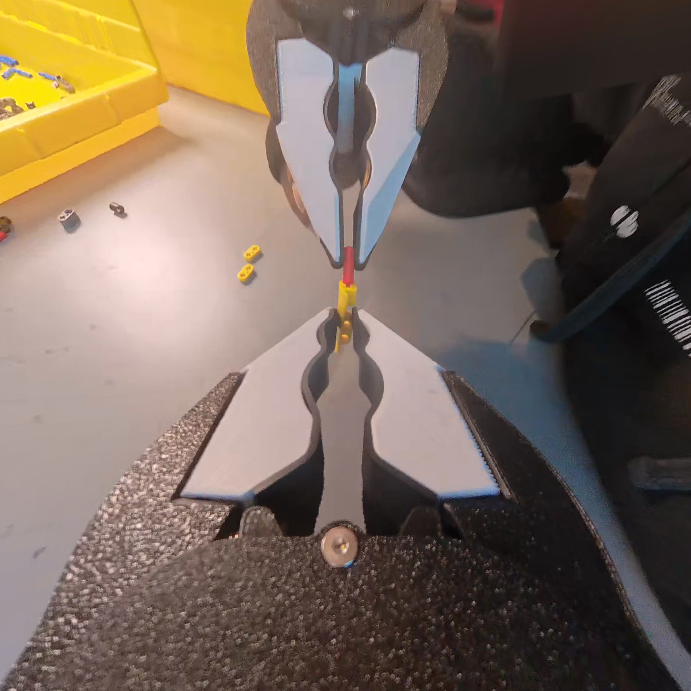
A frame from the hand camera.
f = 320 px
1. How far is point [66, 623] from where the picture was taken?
0.048 m
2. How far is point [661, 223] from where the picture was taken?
0.167 m
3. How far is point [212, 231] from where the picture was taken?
0.270 m
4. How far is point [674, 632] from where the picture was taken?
0.147 m
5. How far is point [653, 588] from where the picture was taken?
0.151 m
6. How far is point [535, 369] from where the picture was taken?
0.218 m
